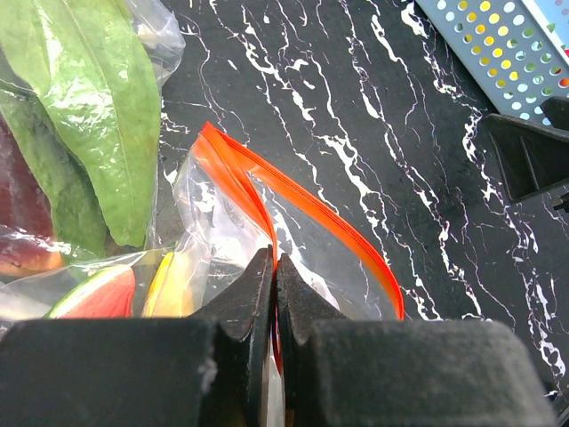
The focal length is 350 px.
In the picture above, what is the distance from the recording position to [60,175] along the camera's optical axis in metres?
0.171

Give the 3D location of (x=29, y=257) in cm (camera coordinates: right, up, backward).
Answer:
(-12.9, -2.2, -17.8)

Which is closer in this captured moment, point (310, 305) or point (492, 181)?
point (310, 305)

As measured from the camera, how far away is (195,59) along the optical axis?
0.271 metres

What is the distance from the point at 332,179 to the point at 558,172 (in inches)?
6.65

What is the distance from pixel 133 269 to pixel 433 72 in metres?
0.350

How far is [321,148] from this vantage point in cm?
29.8

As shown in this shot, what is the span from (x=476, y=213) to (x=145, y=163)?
319 mm

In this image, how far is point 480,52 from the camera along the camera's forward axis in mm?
360

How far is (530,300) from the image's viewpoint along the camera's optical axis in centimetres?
35.6

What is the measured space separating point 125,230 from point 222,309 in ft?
0.414

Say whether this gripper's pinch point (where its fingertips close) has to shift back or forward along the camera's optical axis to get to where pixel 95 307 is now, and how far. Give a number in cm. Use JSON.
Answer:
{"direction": "forward", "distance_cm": 3.2}

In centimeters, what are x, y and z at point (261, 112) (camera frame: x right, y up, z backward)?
(-1.3, 8.4, -28.4)

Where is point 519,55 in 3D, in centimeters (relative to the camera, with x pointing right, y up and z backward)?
(23.7, 15.7, -33.8)

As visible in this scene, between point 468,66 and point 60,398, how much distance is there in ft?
1.485

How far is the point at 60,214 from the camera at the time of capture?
0.177 m

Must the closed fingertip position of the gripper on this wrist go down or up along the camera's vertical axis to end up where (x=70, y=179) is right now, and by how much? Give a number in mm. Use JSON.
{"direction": "up", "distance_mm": 37}

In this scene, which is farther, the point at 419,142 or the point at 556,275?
the point at 556,275

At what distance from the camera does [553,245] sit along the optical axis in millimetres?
385

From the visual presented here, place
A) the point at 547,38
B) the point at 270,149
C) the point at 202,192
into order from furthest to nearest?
the point at 547,38, the point at 270,149, the point at 202,192

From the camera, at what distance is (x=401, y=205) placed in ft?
1.043

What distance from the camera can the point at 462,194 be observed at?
1.143 feet

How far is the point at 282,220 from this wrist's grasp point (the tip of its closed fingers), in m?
0.124

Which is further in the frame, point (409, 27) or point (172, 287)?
point (409, 27)

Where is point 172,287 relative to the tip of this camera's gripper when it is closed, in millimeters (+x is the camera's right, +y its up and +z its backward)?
(-61, -24, -57)

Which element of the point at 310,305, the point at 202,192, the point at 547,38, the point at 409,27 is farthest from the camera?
the point at 409,27

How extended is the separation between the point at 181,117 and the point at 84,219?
4.33 inches
